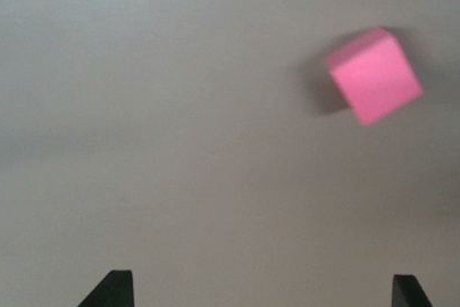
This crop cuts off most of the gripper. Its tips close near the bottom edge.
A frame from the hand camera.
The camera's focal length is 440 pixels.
Should the hand be moved left or right to match up with the pink cube near x=374, y=76?
=> right
Along the line the hand is pointing, how far ahead of the fingertips does the pink cube near x=374, y=76 lie in mm? A rough figure will do. Leave out the unit.
=> 225
